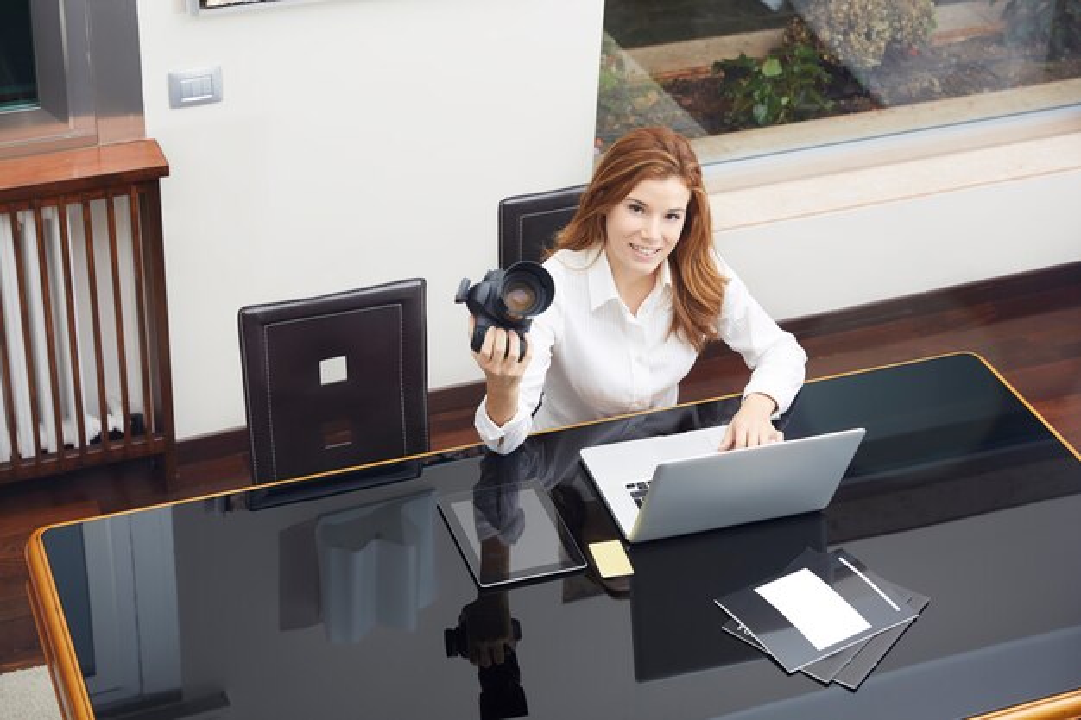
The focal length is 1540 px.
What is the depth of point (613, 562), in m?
2.526
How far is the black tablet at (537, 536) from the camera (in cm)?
256.2
